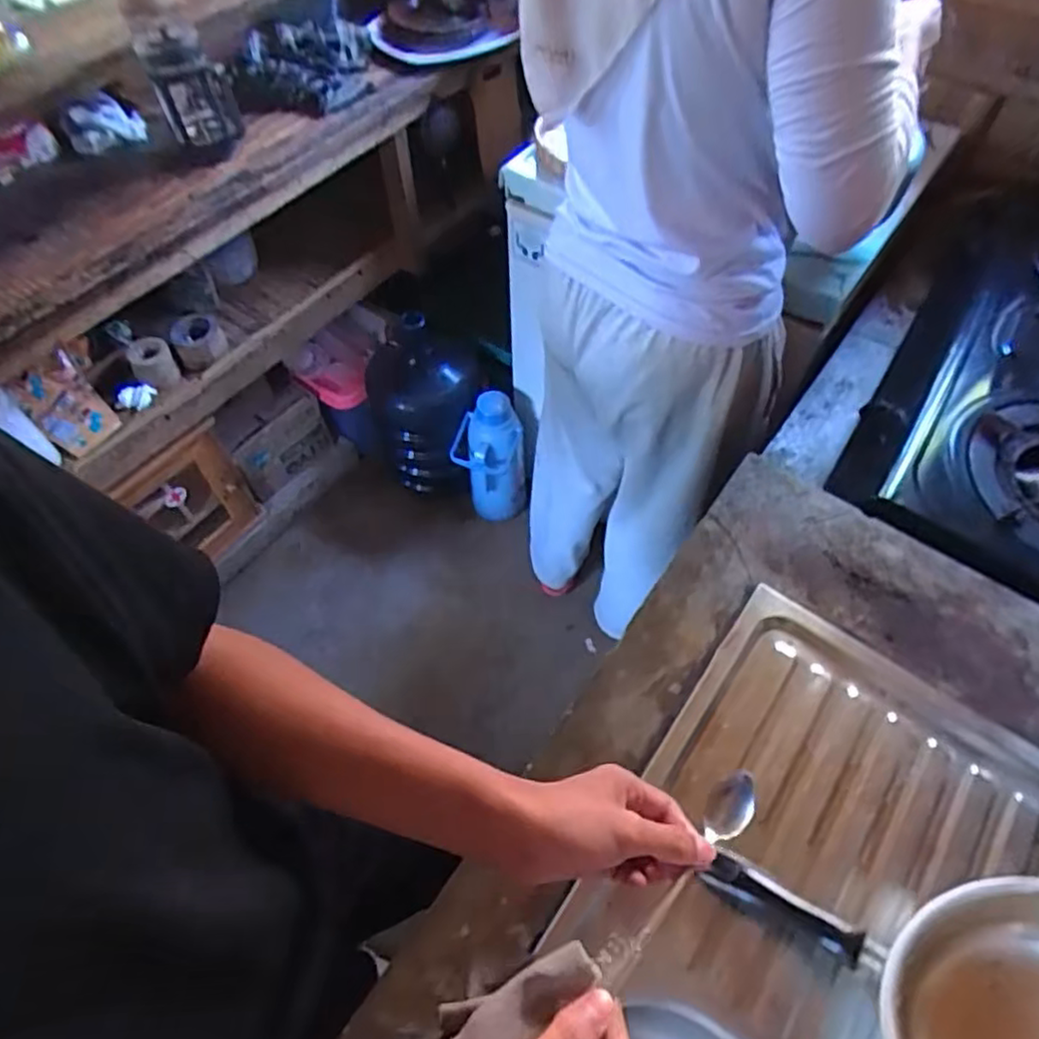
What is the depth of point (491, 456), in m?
1.570
